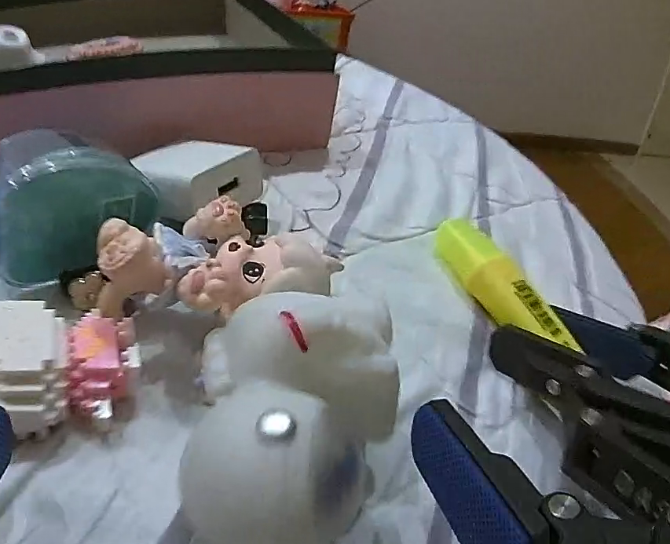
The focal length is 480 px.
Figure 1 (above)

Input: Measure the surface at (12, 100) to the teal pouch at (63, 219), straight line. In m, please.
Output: 0.08 m
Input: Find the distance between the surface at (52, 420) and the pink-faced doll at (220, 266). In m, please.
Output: 0.07 m
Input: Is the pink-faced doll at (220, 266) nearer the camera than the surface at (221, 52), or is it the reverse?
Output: the pink-faced doll at (220, 266)
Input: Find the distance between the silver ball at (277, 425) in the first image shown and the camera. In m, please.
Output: 0.09 m
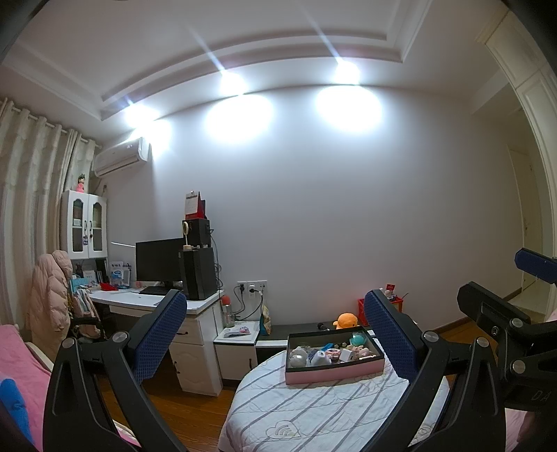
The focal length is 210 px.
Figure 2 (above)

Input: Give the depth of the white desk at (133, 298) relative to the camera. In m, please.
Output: 1.39 m
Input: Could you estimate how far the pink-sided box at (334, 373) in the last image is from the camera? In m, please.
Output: 0.46 m
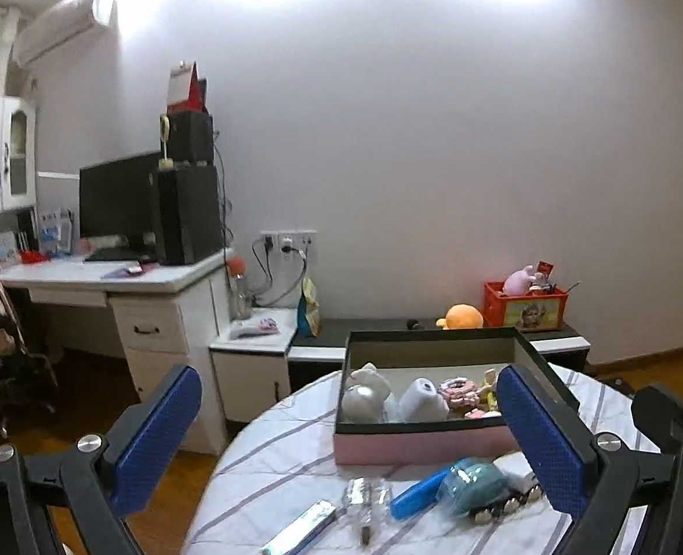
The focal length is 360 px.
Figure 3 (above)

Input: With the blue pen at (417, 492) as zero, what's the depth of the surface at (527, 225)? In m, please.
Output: 1.12 m
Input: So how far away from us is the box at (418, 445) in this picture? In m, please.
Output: 0.34 m
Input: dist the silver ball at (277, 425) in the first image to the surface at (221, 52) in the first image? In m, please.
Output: 0.18 m
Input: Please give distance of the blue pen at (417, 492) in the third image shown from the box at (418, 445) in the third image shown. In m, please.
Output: 0.06 m
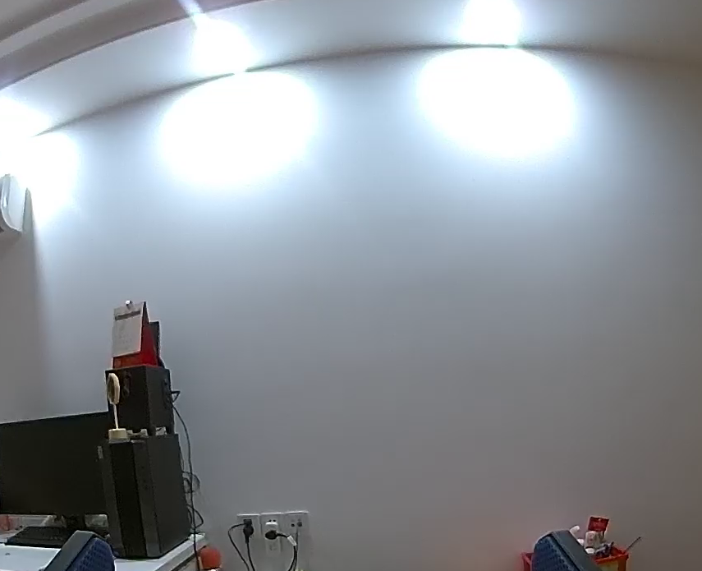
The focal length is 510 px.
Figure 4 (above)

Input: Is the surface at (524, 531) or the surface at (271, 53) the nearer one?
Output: the surface at (524, 531)
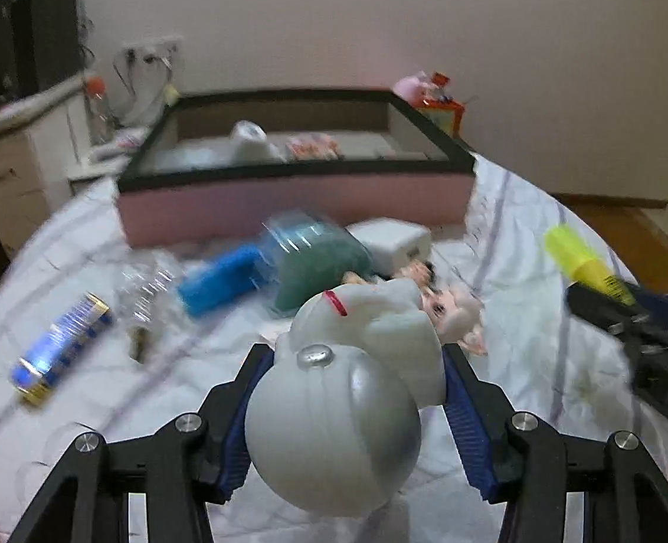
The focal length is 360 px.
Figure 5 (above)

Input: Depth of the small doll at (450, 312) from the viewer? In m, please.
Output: 0.18 m
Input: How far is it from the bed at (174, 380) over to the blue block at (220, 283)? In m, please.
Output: 0.06 m
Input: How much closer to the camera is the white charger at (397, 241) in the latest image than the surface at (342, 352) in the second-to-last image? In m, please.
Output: 1.47 m
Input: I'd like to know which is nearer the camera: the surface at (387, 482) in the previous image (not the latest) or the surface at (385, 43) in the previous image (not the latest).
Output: the surface at (387, 482) in the previous image (not the latest)
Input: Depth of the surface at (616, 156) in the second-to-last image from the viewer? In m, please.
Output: 1.85 m
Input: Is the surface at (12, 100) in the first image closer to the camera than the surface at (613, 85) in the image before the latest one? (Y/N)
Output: Y
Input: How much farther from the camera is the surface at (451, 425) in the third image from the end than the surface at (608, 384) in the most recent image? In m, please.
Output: 0.16 m
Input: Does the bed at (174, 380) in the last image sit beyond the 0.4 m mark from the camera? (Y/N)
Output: N
